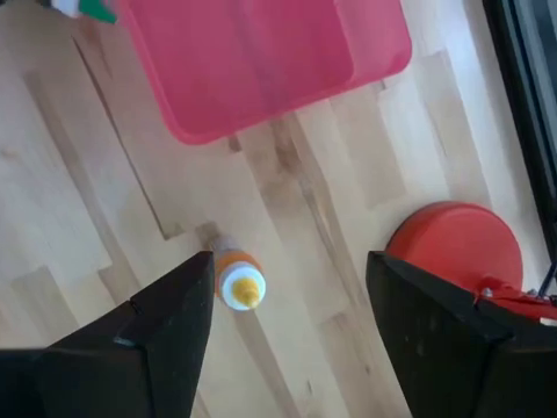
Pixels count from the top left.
the upright orange bottle located at (240, 285) depth = 222 millimeters
pixel (209, 273)/pixel (50, 235) closer to camera = Pixel (209, 273)
dist the upright orange bottle located at (240, 285) to pixel (50, 235) = 162 millimeters
pixel (106, 245) depth estimate = 290 millimeters
distance from pixel (48, 71) to pixel (106, 245) = 136 millimeters
